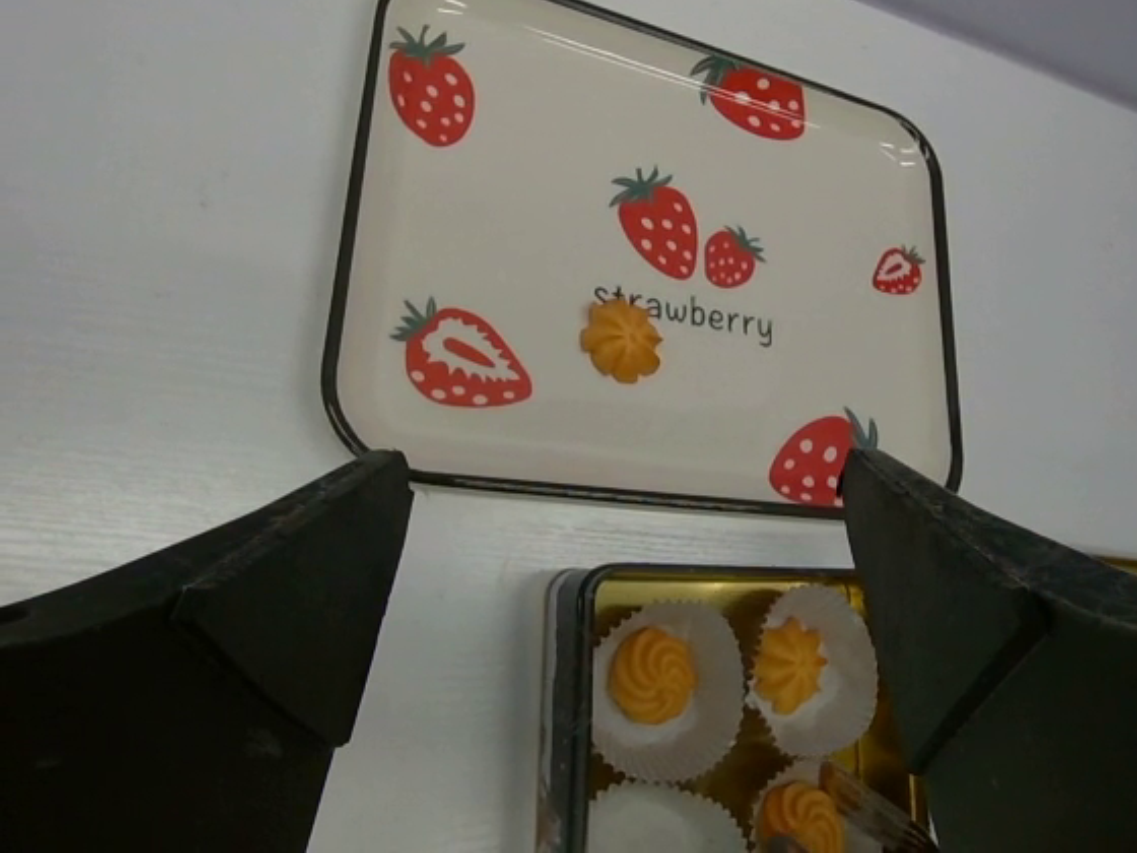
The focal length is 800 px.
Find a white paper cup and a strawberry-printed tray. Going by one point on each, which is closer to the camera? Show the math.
White paper cup: at (679, 750), depth ≈ 35.1 cm
Strawberry-printed tray: at (642, 263), depth ≈ 42.0 cm
Comparison: 35.1 < 42.0
Answer: white paper cup
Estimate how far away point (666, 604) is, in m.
0.354
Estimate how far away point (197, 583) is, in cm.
8.4
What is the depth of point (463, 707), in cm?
33.4
